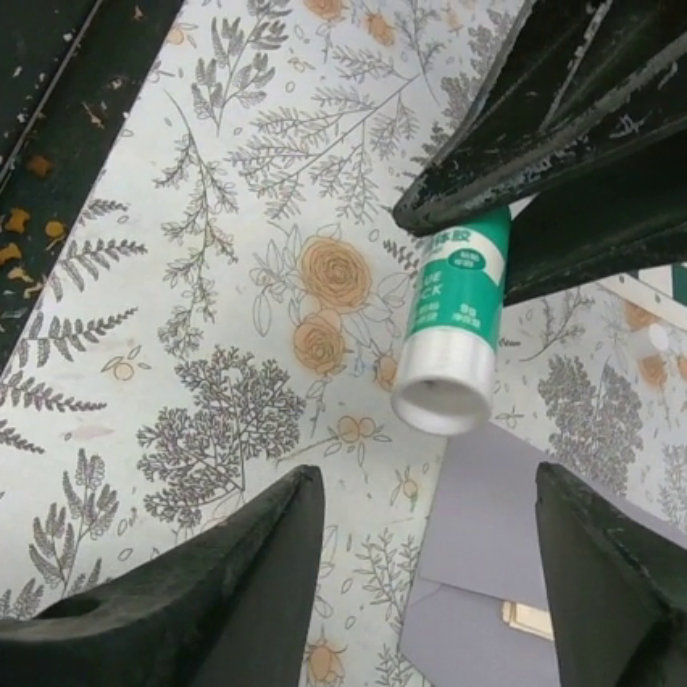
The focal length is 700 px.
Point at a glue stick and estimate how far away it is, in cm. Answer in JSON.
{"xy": [445, 378], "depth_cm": 12.7}
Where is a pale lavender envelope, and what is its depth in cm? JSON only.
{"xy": [487, 662], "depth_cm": 33.4}
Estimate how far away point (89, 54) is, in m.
0.312
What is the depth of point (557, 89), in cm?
15.3
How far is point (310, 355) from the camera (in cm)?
32.8
